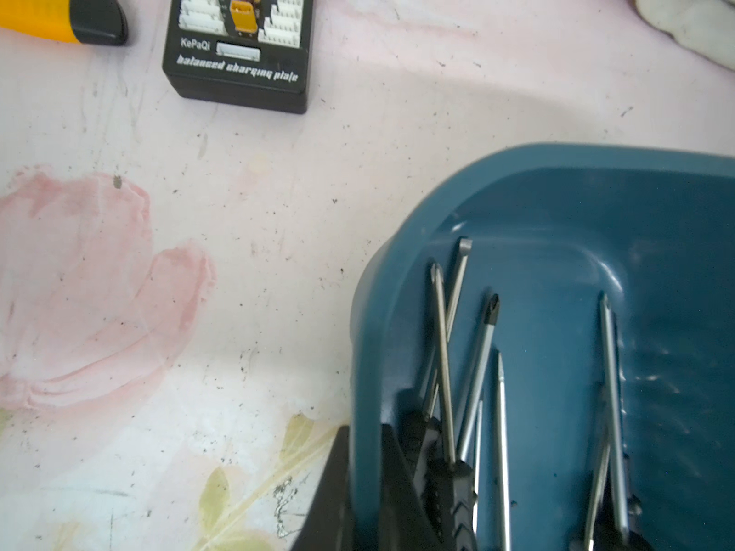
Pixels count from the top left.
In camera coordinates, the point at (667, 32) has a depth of 20.2cm.
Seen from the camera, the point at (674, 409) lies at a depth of 14.9cm.
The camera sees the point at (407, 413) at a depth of 14.4cm.
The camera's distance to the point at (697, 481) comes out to 14.3cm.
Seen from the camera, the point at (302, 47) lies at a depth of 15.3cm.
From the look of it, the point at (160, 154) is 15.7cm from the camera.
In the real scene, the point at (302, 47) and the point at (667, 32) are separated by 24.0cm, point to point.
